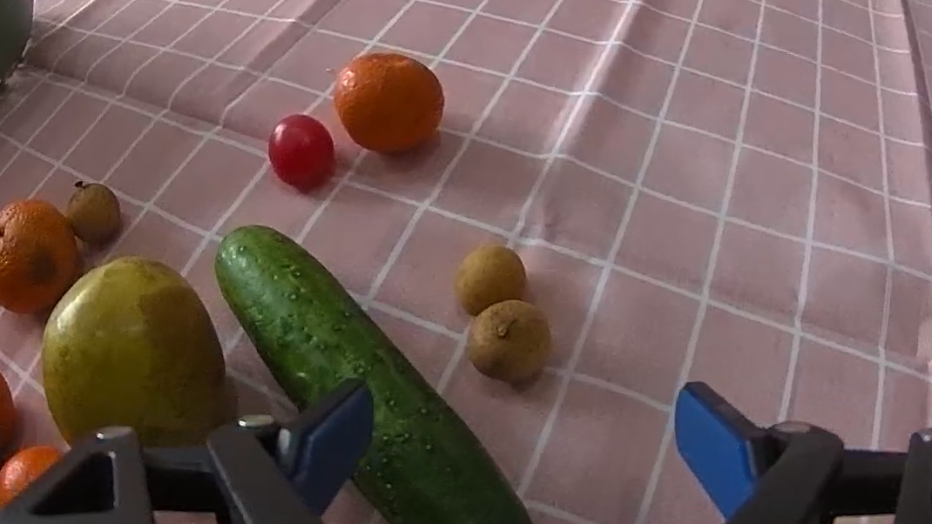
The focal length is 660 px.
width check, the orange round fruit near column 388, row 100 vs 93 mm: is it wider
Reply YES or NO.
NO

teleop here, will the small yellowish-brown fruit near column 509, row 340 fit between the pads at 12 mm open? Reply YES or NO.
NO

